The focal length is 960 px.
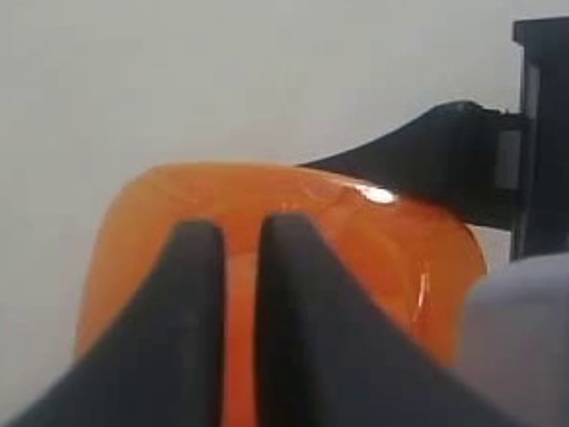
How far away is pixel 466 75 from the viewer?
1.491 ft

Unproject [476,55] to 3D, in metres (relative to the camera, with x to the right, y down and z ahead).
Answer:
(0.092, -0.075, 0.458)

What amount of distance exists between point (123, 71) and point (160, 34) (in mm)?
27

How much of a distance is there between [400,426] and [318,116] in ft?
1.249

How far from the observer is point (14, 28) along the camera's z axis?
458mm

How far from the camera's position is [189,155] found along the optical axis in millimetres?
437

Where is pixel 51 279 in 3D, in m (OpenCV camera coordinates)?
(-0.099, 0.028, 0.411)

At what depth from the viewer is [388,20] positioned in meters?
0.467

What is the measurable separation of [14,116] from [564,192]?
0.301 m

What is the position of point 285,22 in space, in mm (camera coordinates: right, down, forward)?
(1, -93, 464)

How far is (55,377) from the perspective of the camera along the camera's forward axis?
1.297 ft

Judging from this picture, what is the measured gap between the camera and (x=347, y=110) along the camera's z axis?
0.449 metres

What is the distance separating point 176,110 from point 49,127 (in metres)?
0.059

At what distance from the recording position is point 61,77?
449 millimetres

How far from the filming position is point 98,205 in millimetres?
426

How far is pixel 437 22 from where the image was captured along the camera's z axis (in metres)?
0.466
